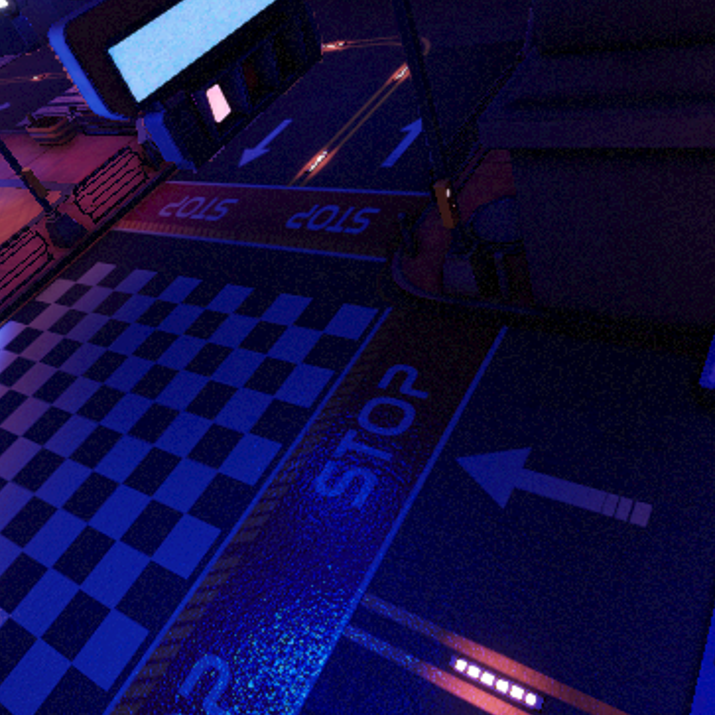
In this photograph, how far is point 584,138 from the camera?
8.35 metres

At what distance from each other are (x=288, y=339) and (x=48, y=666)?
23.4 ft

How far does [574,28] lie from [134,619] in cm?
1062

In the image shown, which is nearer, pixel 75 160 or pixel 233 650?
pixel 233 650

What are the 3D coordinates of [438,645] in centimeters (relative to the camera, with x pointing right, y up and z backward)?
(106, -375, -822)

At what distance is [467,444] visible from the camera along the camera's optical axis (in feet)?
33.6

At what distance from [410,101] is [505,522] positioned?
49.7 feet

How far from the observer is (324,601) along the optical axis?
9.15 meters

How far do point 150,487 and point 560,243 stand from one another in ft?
27.9

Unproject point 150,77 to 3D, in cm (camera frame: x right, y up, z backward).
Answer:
(-195, 265, -602)

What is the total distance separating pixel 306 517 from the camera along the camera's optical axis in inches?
404

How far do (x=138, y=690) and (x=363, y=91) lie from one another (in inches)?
750

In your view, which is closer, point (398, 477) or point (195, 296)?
point (398, 477)

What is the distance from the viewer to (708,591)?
762 centimetres

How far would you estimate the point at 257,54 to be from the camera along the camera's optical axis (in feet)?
23.0

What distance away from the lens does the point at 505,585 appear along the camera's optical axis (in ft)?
27.8

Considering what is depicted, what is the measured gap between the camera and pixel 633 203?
898 cm

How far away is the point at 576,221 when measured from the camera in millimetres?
9719

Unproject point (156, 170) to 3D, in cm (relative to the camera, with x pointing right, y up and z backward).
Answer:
(-687, 643, -2183)

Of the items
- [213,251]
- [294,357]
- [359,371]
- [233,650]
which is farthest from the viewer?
[213,251]

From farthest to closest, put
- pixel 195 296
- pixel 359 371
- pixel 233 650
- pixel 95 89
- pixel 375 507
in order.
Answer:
pixel 195 296 → pixel 359 371 → pixel 375 507 → pixel 233 650 → pixel 95 89

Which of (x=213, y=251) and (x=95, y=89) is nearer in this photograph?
(x=95, y=89)

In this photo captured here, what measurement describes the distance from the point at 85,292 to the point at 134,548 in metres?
9.38
